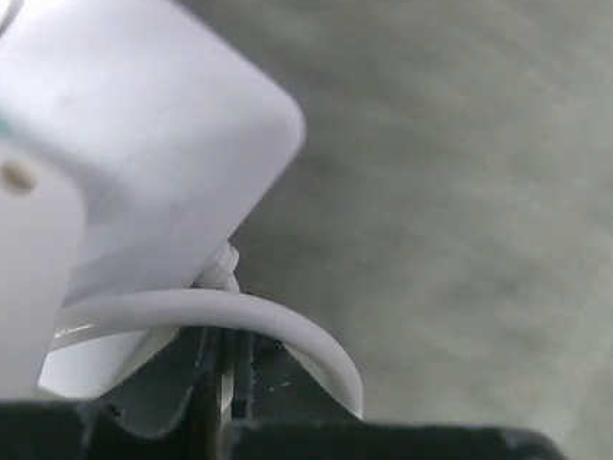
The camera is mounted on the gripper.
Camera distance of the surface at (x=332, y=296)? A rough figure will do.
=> About 16 cm.
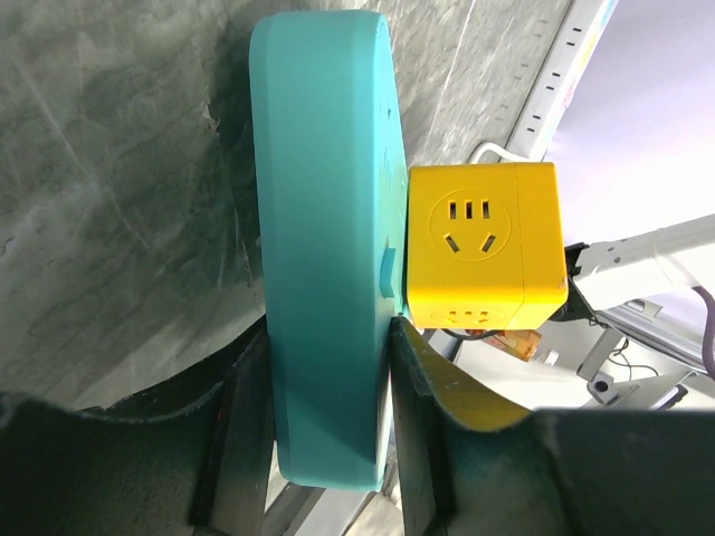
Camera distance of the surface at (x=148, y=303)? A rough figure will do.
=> About 13 cm.
